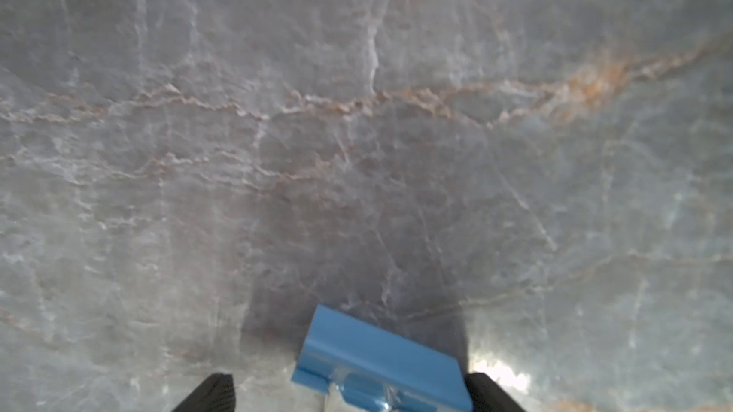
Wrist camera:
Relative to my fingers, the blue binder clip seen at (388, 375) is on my right.
